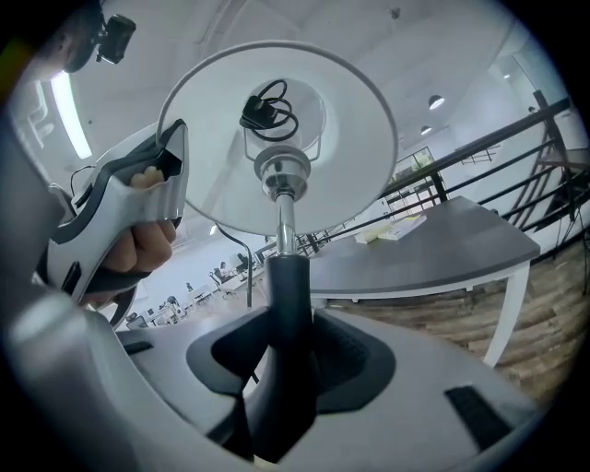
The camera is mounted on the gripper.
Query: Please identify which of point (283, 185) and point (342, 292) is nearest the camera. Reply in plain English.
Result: Weighing point (283, 185) against point (342, 292) for camera distance, the nearer is point (283, 185).
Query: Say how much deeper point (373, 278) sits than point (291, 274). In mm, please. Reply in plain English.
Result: Relative to point (291, 274), point (373, 278) is further back by 385 mm.
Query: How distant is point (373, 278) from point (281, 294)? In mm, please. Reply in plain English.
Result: Taking depth into account, point (281, 294) and point (373, 278) are 509 mm apart.
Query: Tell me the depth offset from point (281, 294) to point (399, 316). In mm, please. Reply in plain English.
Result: With point (281, 294) set to zero depth, point (399, 316) sits at 847 mm.
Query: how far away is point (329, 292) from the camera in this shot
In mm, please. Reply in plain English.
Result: The estimated depth of point (329, 292) from the camera is 576 mm.
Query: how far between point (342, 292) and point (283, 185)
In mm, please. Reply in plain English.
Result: Taking depth into account, point (342, 292) and point (283, 185) are 538 mm apart.
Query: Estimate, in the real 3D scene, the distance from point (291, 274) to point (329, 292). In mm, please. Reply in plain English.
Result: Going straight from point (291, 274) to point (329, 292) covers 557 mm.
